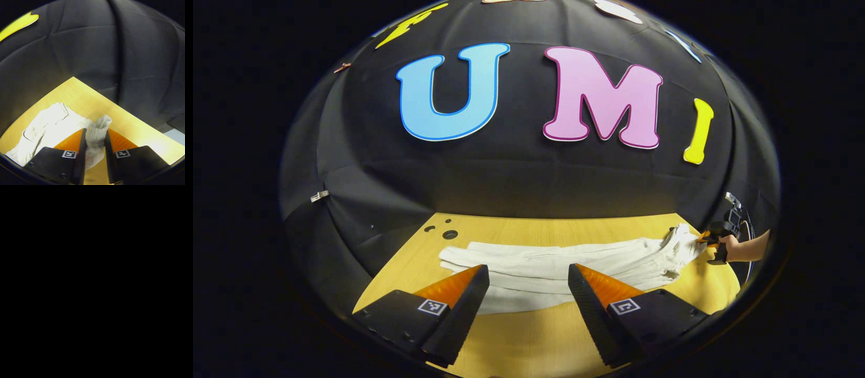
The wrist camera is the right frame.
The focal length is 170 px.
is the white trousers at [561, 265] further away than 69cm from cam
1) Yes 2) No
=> 2
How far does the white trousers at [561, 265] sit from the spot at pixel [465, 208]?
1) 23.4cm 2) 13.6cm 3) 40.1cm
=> 3
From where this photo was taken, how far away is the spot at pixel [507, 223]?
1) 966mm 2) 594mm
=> 2
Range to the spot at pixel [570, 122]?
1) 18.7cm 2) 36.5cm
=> 2
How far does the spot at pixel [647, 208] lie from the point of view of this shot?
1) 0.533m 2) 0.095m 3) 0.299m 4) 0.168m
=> 1
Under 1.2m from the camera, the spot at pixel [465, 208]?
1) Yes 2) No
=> 1
